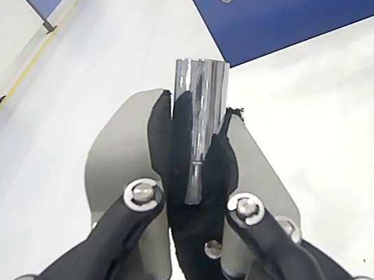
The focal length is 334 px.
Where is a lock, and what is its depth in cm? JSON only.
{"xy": [201, 113], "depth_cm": 11.8}
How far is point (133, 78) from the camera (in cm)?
226.0
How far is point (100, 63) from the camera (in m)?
2.737
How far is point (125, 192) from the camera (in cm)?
8.7
